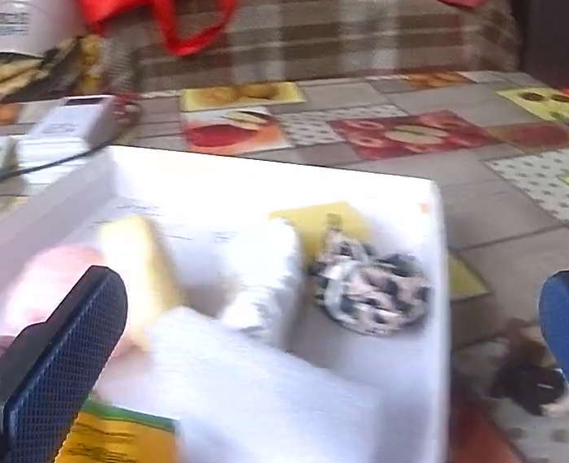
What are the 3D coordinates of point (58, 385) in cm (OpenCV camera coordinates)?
(-4.2, 3.0, 8.3)

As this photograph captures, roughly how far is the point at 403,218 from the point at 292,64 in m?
0.53

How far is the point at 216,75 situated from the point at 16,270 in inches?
22.22

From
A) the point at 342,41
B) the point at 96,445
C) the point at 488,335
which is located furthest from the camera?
the point at 342,41

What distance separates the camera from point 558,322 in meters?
0.10

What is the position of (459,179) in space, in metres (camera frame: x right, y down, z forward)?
(0.149, -0.042, 0.410)

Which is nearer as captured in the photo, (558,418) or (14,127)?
(558,418)

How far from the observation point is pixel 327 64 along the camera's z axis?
2.592 feet

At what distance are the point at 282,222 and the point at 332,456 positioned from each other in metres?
0.13

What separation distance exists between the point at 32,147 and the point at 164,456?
336mm

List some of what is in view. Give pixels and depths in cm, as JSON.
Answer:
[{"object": "rolled white cloth", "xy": [266, 283], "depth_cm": 23.0}, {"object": "black-and-white scrunchie", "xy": [372, 291], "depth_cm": 22.8}, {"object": "white tray", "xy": [404, 193], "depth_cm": 32.2}, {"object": "white sponge", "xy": [274, 396], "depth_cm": 16.6}, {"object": "yellow sponge", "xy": [140, 266], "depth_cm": 20.5}]

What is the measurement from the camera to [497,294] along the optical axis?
0.28m

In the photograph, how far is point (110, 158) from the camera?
0.37 meters

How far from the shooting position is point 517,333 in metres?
0.25

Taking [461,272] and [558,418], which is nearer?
[558,418]

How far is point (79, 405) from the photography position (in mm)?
91

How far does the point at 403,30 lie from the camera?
768 mm

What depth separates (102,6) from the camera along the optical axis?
0.67 m
